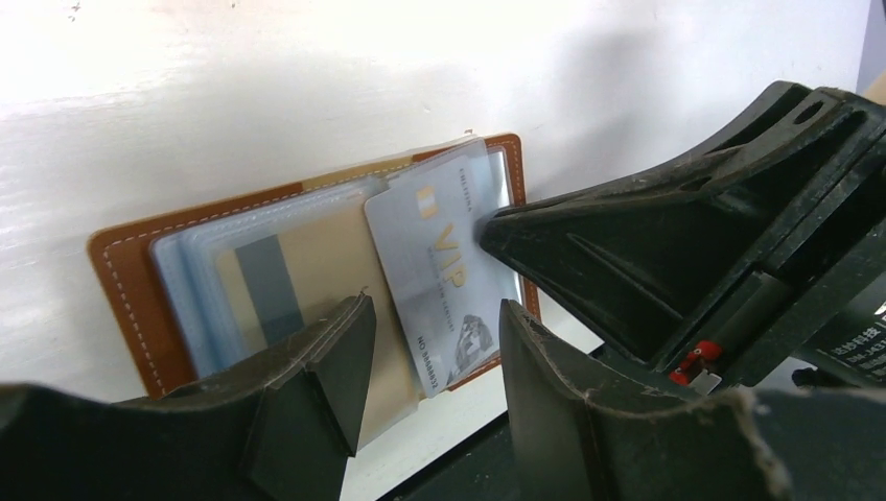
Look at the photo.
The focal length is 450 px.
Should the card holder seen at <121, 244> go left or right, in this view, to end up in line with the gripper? right
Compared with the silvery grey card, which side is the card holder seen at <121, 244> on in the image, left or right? left
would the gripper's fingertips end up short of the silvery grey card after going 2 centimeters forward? yep
